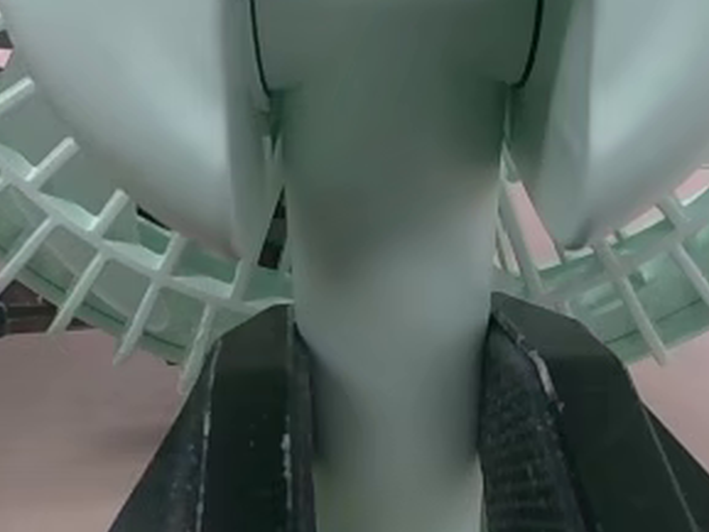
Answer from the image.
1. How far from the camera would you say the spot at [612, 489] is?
The depth is 6.5 centimetres.
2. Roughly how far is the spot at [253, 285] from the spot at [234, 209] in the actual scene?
4.1 centimetres or so.
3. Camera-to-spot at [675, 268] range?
Close to 10.9 centimetres.
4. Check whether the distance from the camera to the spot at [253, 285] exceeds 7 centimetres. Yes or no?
Yes
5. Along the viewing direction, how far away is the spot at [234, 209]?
Maybe 6.4 centimetres.
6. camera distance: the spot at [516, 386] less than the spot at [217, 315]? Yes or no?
Yes
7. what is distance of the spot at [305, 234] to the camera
About 7.8 centimetres from the camera.
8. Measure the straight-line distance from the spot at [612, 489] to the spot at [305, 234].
roughly 3.0 centimetres
